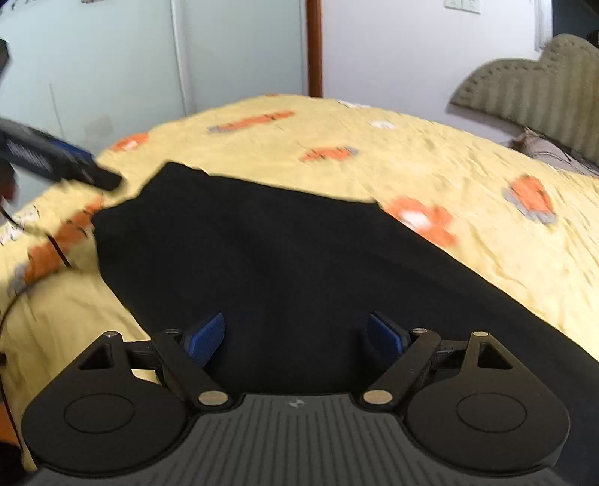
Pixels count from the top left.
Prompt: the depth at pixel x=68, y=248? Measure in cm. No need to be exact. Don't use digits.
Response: Twenty-two centimetres

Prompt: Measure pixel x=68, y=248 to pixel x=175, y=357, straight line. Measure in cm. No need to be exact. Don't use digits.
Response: Twenty-five centimetres

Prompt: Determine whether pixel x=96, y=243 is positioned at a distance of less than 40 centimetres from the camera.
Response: Yes

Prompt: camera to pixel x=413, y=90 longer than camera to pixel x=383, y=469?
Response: Yes

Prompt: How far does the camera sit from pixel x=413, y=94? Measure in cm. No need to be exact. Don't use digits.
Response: One hundred fourteen centimetres

